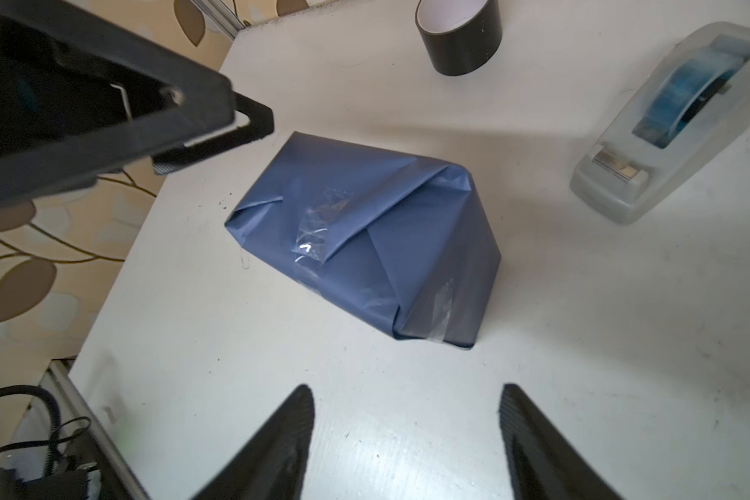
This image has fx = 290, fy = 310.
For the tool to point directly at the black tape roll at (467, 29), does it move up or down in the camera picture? up
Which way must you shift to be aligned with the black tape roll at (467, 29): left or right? right
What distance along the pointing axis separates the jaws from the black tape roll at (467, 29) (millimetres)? 266 mm
